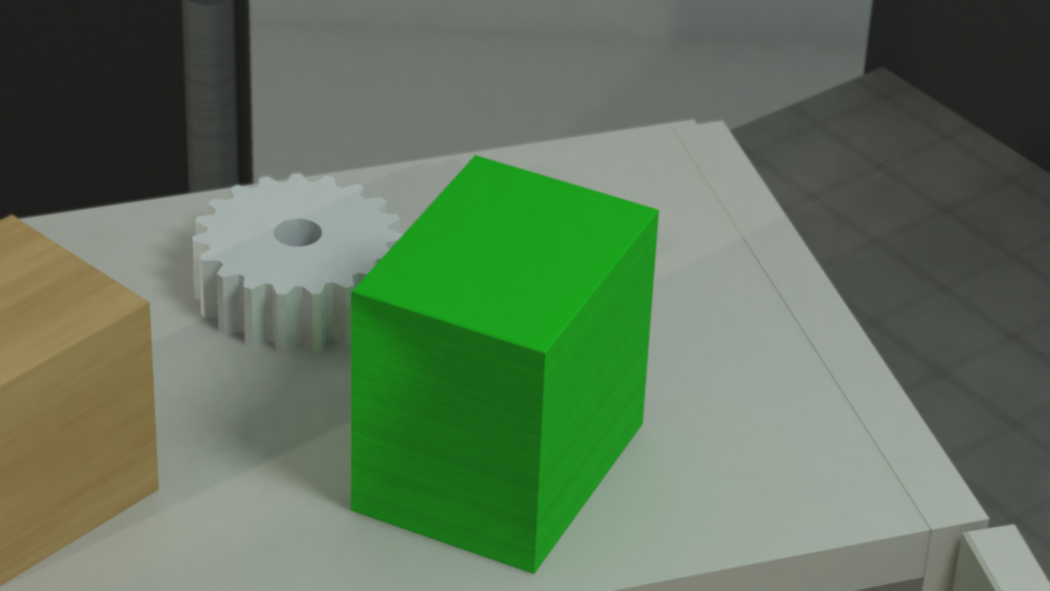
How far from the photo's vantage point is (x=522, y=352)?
680 millimetres

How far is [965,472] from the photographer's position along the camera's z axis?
3.819 ft

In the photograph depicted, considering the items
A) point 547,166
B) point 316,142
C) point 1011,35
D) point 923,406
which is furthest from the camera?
point 316,142

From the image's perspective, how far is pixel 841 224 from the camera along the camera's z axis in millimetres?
1297

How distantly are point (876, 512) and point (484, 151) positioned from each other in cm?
18.5

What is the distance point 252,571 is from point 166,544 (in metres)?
0.02

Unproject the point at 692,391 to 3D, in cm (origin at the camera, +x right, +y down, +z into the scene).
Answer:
(4.4, 2.5, 77.7)

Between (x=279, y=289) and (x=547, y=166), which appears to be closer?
(x=279, y=289)

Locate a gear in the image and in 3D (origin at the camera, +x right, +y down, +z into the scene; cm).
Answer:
(289, 259), at (-6.2, -1.0, 78.5)

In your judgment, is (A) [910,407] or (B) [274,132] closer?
(A) [910,407]

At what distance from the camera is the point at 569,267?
0.70 m

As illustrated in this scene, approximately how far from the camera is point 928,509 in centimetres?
74.1

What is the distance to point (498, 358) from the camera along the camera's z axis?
68.4cm

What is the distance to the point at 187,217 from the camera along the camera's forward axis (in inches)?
32.75

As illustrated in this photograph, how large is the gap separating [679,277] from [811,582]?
11.6 cm

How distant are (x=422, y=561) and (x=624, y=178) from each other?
175mm

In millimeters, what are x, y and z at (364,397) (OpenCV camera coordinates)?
(-38, 24, 710)

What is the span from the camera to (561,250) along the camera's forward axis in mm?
709
